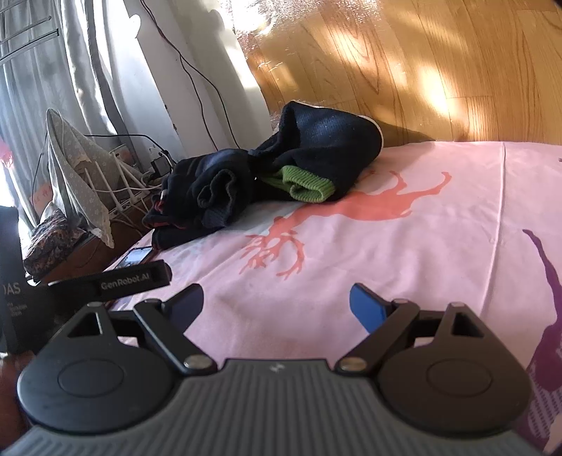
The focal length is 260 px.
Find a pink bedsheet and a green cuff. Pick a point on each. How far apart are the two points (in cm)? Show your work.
Pink bedsheet: pixel (439, 223), depth ≈ 22.1 cm
Green cuff: pixel (301, 184), depth ≈ 34.7 cm
Offset across the image ≈ 13.9 cm
Depth offset = 34.7 − 22.1 = 12.6 cm
Total distance = √(offset across the image² + depth offset²) = √(13.9² + 12.6²) = 18.8 cm
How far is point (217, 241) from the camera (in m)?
0.37
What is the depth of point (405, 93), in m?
0.39
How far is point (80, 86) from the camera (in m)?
0.70
